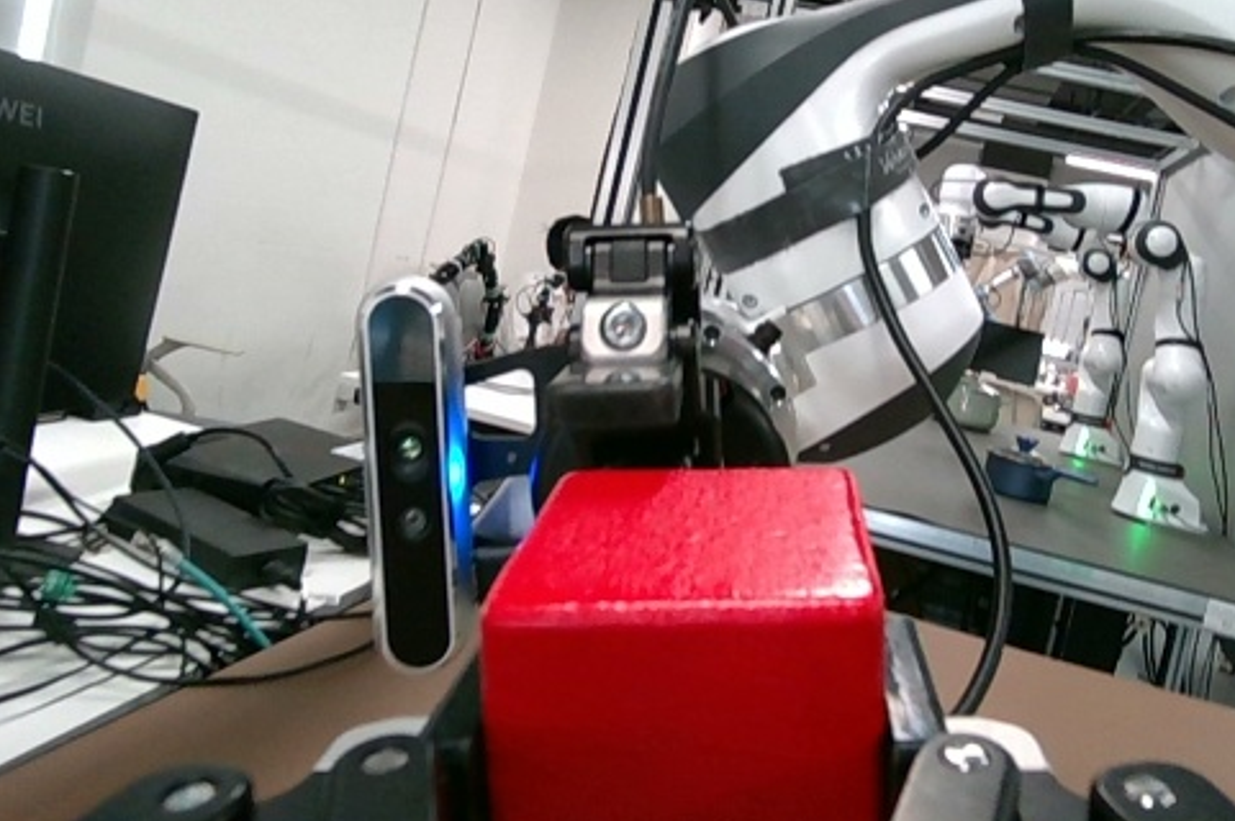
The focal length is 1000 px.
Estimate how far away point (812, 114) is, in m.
0.422
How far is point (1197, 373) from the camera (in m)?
2.404
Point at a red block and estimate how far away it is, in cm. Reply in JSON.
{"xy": [681, 681], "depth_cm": 11.8}
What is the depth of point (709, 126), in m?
0.430
